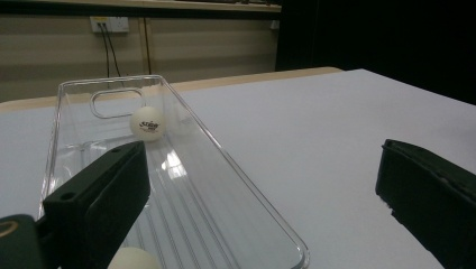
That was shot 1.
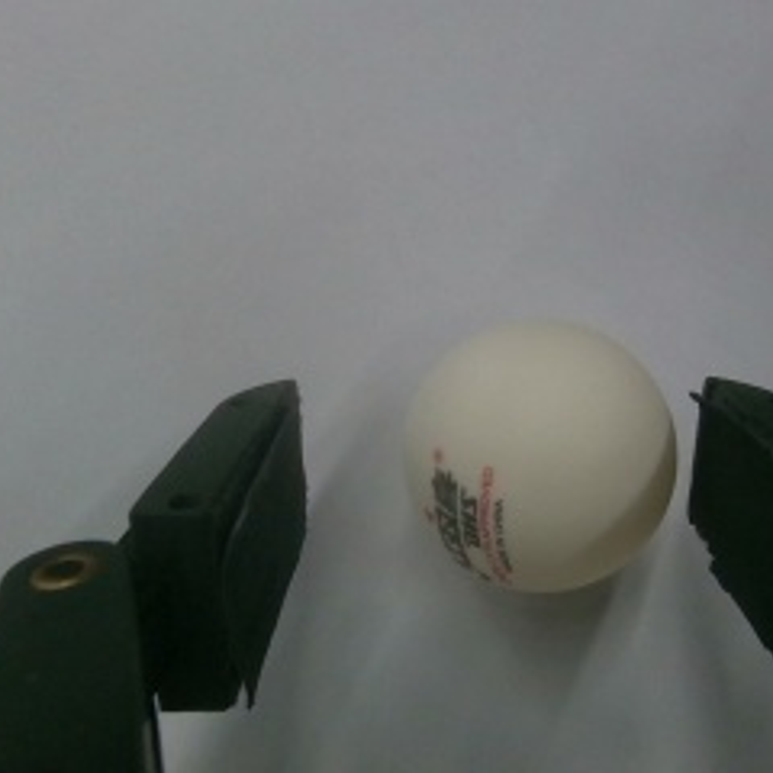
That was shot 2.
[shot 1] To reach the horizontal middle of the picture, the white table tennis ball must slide right.
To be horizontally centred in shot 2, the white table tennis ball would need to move left.
